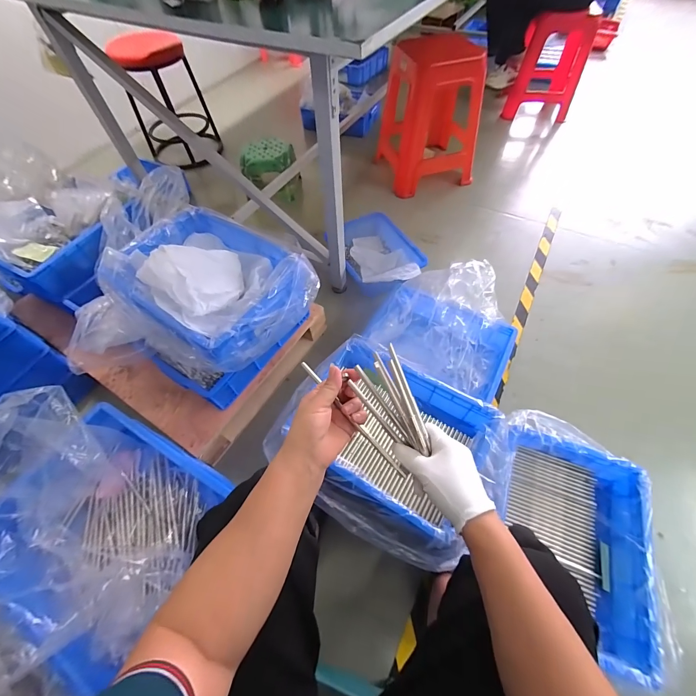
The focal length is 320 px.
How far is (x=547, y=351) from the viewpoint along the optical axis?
1200 mm

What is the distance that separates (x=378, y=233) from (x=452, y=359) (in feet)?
2.097

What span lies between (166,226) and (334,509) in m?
0.811

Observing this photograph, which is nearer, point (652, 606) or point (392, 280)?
point (652, 606)

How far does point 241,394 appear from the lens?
2.906 feet

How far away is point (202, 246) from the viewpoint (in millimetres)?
919

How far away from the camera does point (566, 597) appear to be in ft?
1.183

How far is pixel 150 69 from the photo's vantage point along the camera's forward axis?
133.8cm

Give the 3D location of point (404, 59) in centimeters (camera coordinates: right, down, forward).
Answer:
(22.9, -116.5, 129.7)

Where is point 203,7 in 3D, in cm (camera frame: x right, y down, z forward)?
(-31.3, -73.5, 69.2)

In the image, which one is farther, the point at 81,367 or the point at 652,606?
the point at 81,367

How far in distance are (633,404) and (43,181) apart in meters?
1.947

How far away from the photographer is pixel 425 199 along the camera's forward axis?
156.1cm

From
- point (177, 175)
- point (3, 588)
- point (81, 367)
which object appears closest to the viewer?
point (3, 588)

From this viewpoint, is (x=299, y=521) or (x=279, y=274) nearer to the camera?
(x=299, y=521)

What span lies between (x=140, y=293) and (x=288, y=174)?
96.7cm

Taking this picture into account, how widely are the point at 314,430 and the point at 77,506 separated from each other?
594mm

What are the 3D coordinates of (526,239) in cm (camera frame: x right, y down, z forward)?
(76.4, -46.7, 137.6)

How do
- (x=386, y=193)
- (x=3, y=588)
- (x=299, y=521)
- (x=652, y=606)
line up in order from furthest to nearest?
(x=386, y=193)
(x=652, y=606)
(x=3, y=588)
(x=299, y=521)

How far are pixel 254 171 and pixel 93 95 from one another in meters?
0.559

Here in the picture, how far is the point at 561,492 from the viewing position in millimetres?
794

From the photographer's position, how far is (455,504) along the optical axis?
1.089 feet

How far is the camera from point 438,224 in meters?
1.543
